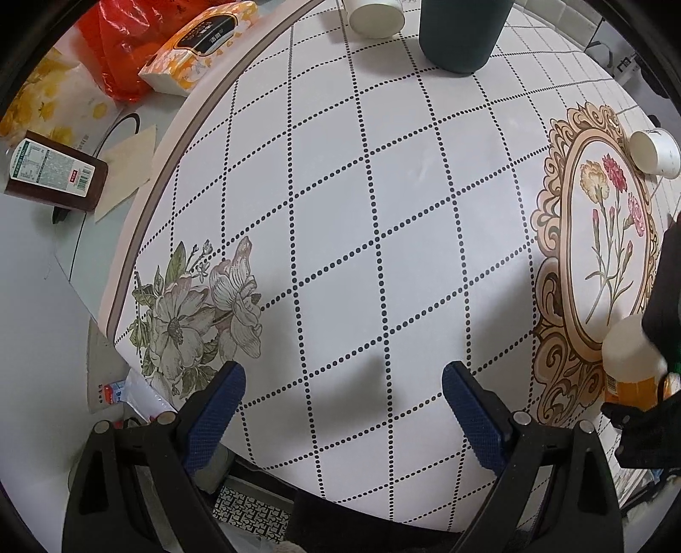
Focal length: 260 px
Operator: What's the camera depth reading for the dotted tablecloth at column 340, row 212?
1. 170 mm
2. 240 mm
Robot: 1.
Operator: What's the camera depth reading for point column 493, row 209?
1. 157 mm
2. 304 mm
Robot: 1.
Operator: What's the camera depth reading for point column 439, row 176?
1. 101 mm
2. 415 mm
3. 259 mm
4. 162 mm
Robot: 4.
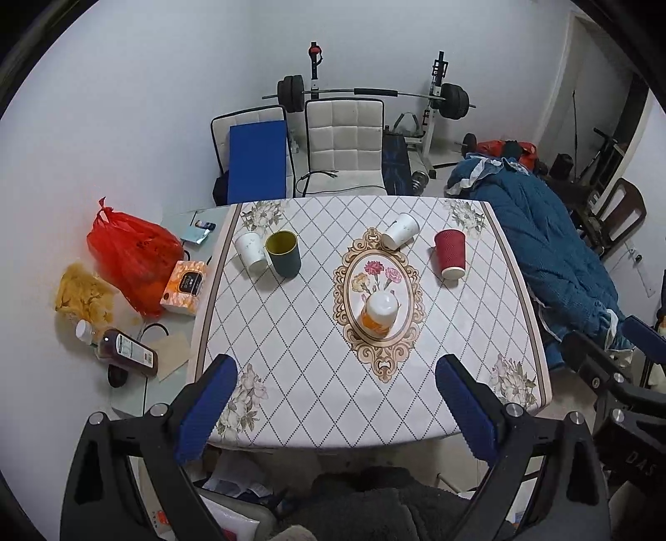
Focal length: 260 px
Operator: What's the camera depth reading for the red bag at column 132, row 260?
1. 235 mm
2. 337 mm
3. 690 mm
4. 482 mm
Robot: 4.
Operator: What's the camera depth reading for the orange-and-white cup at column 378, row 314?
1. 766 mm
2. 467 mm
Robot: 2.
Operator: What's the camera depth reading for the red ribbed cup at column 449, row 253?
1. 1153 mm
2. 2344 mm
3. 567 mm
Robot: 3.
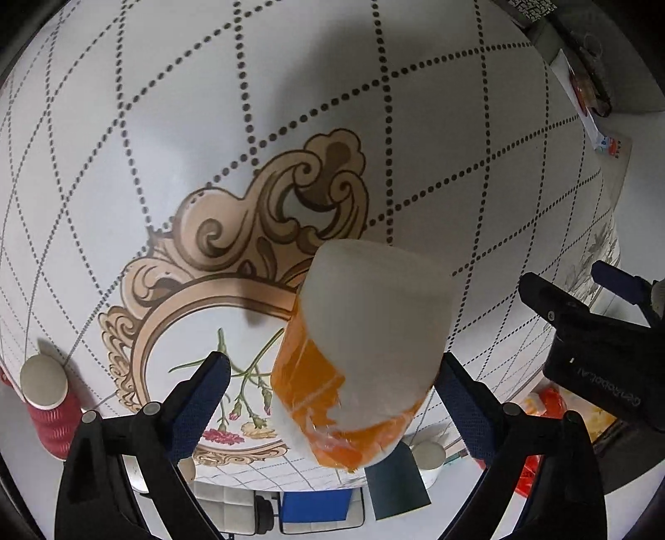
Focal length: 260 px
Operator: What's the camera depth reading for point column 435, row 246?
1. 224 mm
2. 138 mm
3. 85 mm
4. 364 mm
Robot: 2.
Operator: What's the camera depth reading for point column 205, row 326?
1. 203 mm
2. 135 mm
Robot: 2.
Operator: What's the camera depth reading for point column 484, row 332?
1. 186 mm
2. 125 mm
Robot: 1.
